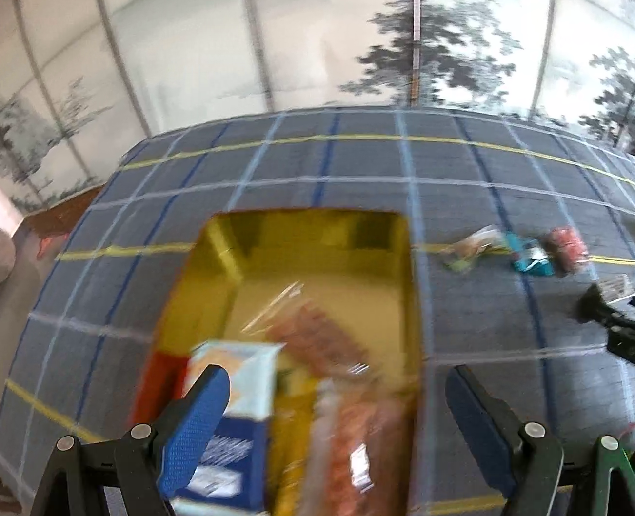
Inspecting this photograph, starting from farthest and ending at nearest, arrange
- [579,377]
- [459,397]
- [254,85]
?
1. [254,85]
2. [579,377]
3. [459,397]

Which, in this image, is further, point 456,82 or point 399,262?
point 456,82

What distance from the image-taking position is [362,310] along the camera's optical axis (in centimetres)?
23.2

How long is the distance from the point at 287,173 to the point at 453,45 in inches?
30.79

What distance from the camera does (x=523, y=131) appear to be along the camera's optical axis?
1.363 ft

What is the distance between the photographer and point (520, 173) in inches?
13.03

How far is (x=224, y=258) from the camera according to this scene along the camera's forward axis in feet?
0.908

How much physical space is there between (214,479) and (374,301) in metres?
0.175

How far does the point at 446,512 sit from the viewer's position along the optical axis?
0.411 ft

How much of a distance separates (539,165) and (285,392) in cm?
45.0

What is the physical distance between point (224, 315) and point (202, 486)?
0.472 feet

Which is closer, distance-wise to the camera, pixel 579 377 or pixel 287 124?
pixel 579 377

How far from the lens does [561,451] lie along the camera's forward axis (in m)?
0.045

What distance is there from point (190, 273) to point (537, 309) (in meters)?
0.295

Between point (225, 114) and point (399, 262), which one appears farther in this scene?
point (225, 114)

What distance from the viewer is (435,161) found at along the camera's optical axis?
1.170 feet

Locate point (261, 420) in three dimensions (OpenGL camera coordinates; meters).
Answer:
(-0.034, -0.093, -0.154)

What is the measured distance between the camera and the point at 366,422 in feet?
0.453

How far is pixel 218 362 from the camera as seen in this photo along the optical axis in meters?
0.174

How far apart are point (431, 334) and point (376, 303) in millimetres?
50

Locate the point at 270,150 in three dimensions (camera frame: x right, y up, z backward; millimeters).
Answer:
(-70, 158, -419)

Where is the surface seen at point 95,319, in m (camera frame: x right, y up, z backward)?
(-0.249, -0.060, -0.263)

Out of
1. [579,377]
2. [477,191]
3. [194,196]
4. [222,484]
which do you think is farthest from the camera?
[194,196]
